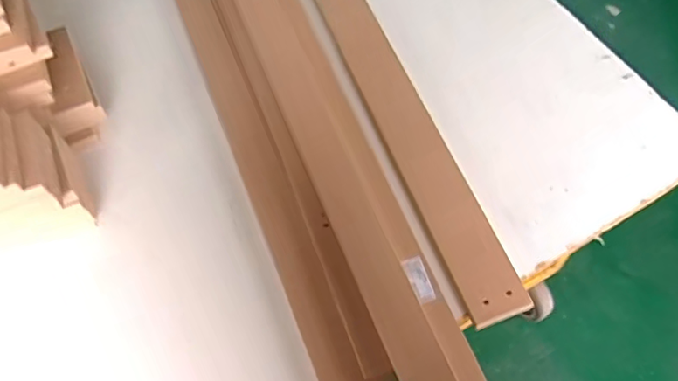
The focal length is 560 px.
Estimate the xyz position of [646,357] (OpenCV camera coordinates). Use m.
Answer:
(0.714, 0.387, 1.212)

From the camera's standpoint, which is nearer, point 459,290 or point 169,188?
point 459,290

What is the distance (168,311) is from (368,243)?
26.8cm

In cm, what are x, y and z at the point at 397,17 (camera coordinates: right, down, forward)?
(10.0, -28.5, 94.9)

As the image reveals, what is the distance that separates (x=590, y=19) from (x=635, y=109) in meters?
1.14

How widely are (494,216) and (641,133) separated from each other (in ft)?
0.86

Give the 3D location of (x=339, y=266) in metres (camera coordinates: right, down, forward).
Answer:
(0.002, 0.096, 0.691)

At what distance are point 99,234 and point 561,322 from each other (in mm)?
998

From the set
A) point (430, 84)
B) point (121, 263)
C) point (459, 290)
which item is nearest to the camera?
point (459, 290)

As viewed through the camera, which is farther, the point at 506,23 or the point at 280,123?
the point at 506,23

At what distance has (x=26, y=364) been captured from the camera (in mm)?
707

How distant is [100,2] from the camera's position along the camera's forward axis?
3.286 feet

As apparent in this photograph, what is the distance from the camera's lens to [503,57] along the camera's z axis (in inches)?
35.00

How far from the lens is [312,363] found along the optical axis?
0.66m

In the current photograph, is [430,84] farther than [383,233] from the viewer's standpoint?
Yes

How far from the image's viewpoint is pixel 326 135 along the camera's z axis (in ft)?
2.55

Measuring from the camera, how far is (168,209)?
797 mm

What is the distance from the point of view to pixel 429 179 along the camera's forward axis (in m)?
0.78

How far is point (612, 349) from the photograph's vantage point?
122.8 centimetres

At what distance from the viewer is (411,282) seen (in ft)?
2.22

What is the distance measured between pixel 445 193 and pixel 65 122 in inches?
20.69

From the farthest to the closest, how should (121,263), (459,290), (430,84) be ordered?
(430,84)
(121,263)
(459,290)

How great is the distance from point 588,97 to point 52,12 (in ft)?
2.83
